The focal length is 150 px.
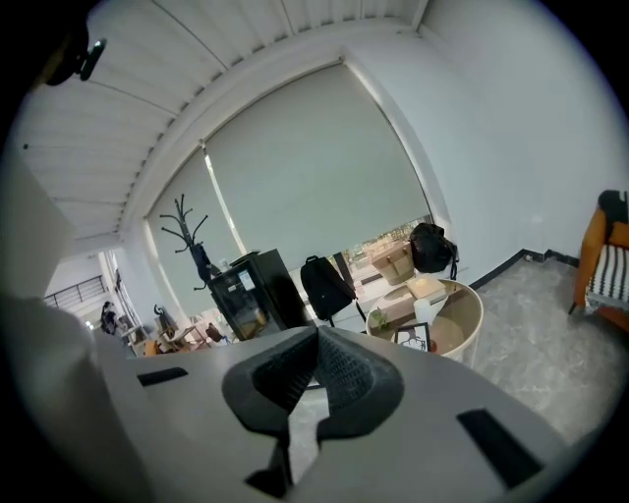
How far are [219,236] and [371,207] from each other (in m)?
1.569

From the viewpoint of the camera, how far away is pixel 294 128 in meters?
1.157

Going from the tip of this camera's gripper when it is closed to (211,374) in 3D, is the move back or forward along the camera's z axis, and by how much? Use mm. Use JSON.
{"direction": "back", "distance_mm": 65}

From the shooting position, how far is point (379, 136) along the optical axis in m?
1.072

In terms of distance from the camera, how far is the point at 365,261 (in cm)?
140.6

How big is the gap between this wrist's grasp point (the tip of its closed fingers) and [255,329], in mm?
1010

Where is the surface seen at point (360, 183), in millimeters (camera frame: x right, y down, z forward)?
(366, -588, 1179)

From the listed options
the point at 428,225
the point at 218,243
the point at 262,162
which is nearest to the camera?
the point at 428,225

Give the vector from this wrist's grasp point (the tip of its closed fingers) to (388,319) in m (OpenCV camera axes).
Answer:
(0.410, 0.327, 0.648)

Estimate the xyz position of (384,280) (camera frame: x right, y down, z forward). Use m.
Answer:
(0.625, 0.261, 1.302)

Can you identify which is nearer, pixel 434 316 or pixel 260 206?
pixel 434 316

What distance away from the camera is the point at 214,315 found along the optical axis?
168.1cm

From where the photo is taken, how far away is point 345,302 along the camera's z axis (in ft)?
3.870

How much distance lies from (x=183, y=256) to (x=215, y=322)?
0.977 metres

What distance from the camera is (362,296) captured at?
48.13 inches

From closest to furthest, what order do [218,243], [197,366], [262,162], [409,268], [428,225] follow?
1. [197,366]
2. [428,225]
3. [409,268]
4. [262,162]
5. [218,243]

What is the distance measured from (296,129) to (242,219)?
1.019 meters

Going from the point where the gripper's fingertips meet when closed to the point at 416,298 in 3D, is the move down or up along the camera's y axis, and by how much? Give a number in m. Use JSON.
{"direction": "down", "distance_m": 0.217}

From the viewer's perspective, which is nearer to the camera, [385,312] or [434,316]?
[434,316]

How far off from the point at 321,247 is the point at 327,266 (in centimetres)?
18.6

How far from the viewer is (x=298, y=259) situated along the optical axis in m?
1.382

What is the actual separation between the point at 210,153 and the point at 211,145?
102 millimetres

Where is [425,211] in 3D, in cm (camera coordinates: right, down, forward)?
(96.2, -36.3, 114.2)

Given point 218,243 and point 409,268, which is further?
point 218,243

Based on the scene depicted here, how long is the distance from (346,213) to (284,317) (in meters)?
0.942

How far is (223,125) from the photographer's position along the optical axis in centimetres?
123.3

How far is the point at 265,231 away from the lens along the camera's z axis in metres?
1.377
